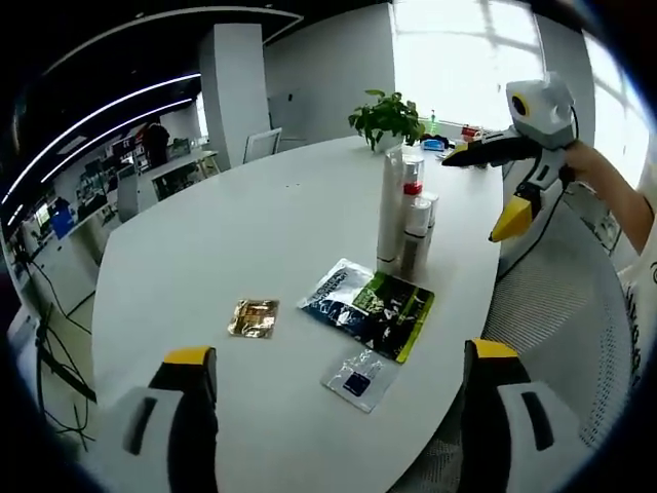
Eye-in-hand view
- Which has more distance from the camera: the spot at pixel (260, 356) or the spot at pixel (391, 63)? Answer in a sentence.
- In this photo, of the spot at pixel (391, 63) and the spot at pixel (260, 356), the more distant one is the spot at pixel (391, 63).
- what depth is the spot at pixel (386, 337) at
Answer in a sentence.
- From where the picture was taken, the spot at pixel (386, 337) is about 0.24 m away.
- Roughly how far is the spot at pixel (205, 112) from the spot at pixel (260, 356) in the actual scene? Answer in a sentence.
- Taking depth into account, the spot at pixel (205, 112) and the spot at pixel (260, 356) are 3.25 m apart.
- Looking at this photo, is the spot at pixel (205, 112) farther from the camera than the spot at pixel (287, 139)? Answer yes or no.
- No
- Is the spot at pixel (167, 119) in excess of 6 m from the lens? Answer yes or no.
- No
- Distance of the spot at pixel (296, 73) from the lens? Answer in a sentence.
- The camera's distance to the spot at pixel (296, 73) comes out to 2.44 m.
